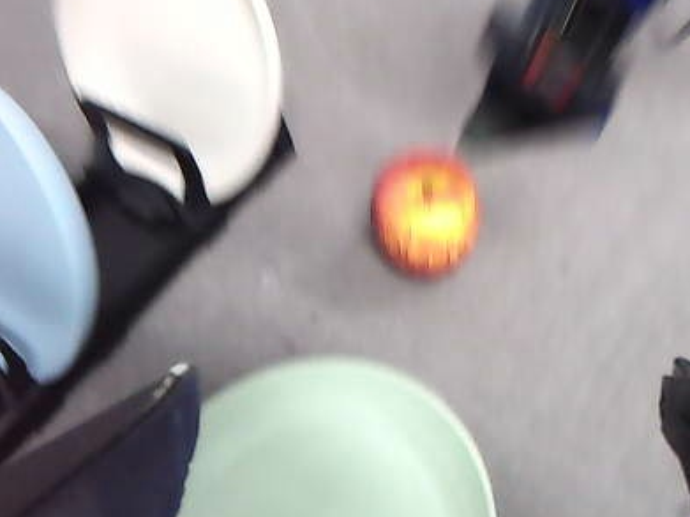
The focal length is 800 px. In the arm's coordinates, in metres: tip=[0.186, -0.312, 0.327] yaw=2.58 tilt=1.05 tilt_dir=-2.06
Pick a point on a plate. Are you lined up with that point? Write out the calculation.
Plate: pixel (320, 510)
Where the gripper would land if it went straight down: below the picture
Error right in the picture ≈ -0.106 m
Error up in the picture ≈ 0.097 m
Picture right, in the arm's axes = (cos(yaw), sin(yaw)) = (cos(2.58), sin(2.58)) = (-0.846, 0.533)
Picture up, in the arm's axes = (-sin(yaw), cos(yaw)) = (-0.533, -0.846)
Move = error right × picture right + error up × picture up = -0.106 × (-0.846, 0.533) + 0.097 × (-0.533, -0.846) = (0.038, -0.139) m
Target = tip + move = (0.186, -0.312) + (0.038, -0.139) = (0.224, -0.451) m
Distance to move = √(0.038² + (-0.139)²) = 0.144 m
Lined up (within 0.02 m)? 0.144 ≥ 0.02, so no
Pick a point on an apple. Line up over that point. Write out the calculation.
Apple: pixel (422, 214)
Where the gripper would land if it went straight down: below the picture
Error right in the picture ≈ -0.041 m
Error up in the picture ≈ 0.251 m
Picture right, in the arm's axes = (cos(yaw), sin(yaw)) = (cos(2.58), sin(2.58)) = (-0.846, 0.533)
Picture up, in the arm's axes = (-sin(yaw), cos(yaw)) = (-0.533, -0.846)
Move = error right × picture right + error up × picture up = -0.041 × (-0.846, 0.533) + 0.251 × (-0.533, -0.846) = (-0.099, -0.234) m
Target = tip + move = (0.186, -0.312) + (-0.099, -0.234) = (0.087, -0.546) m
Distance to move = √((-0.099)² + (-0.234)²) = 0.254 m
Lined up before moving (within 0.02 m)? 0.254 ≥ 0.02, so no
